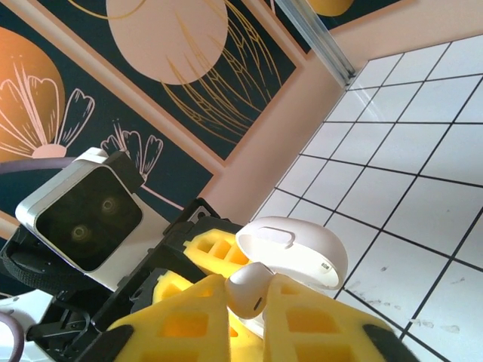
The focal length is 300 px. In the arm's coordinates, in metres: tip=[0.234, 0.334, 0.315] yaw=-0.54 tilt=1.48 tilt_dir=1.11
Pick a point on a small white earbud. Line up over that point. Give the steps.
Small white earbud: pixel (247, 286)
Spot straight below the gripper: (247, 294)
Gap right in the picture ≈ 0.004 m
Gap up in the picture ≈ -0.001 m
Picture right, in the arm's axes = (cos(yaw), sin(yaw)) = (cos(-0.54), sin(-0.54)) = (0.858, -0.514)
Picture up, in the arm's axes = (-sin(yaw), cos(yaw)) = (0.514, 0.858)
Move = gap right × picture right + gap up × picture up = 0.004 × (0.858, -0.514) + (-0.001) × (0.514, 0.858) = (0.003, -0.003) m
New position = tip + move = (0.234, 0.334) + (0.003, -0.003) = (0.237, 0.331) m
Length of the move = √(0.003² + (-0.003)²) = 0.004 m
Lined up already (within 0.02 m)? 0.004 < 0.02, so yes
